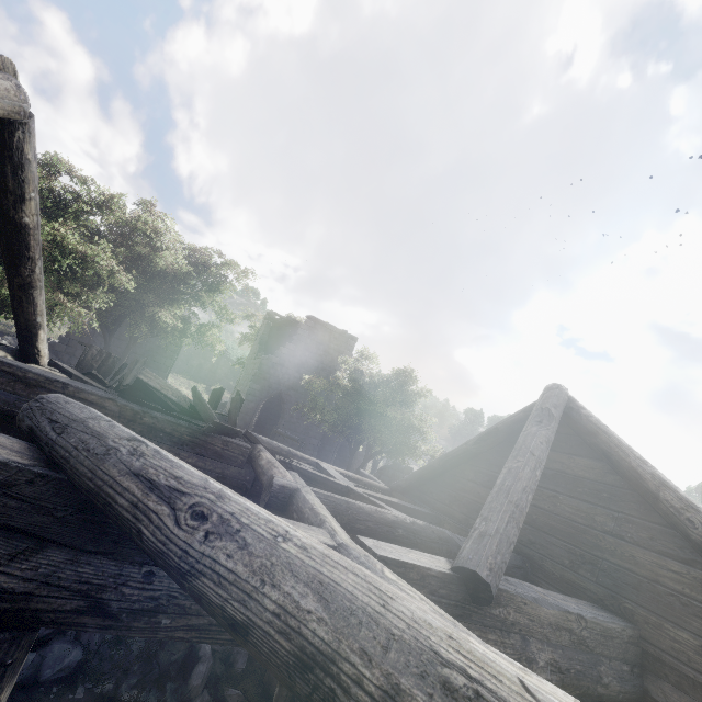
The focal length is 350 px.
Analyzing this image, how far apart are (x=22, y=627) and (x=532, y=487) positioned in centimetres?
492

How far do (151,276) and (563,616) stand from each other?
54.9 ft

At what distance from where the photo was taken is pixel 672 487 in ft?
15.7

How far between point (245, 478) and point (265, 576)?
18.7 feet

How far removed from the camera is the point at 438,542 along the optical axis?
5293 millimetres

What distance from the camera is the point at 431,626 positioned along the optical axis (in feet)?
3.59

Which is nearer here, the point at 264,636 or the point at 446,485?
the point at 264,636

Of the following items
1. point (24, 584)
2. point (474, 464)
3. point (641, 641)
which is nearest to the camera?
point (24, 584)

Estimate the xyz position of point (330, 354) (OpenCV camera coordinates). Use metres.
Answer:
(-1.45, 0.28, 25.16)

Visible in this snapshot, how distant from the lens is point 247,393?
22.4 meters

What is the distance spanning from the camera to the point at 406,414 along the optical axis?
16.4 meters

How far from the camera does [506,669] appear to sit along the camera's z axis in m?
0.99

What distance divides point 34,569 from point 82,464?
28.3 inches

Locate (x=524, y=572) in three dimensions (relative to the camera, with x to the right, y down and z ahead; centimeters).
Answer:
(294, 374, 593)

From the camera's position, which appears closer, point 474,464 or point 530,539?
point 530,539

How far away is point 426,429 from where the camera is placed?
1833 cm

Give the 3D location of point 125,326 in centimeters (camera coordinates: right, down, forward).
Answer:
(-1268, -139, 1975)

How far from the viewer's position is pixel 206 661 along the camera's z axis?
6016mm

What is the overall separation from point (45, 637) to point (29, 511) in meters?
5.58

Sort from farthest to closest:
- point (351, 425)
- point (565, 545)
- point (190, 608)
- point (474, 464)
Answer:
point (351, 425), point (474, 464), point (565, 545), point (190, 608)

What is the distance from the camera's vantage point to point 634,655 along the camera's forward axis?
436cm

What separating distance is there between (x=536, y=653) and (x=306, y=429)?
2112cm

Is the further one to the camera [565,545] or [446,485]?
[446,485]
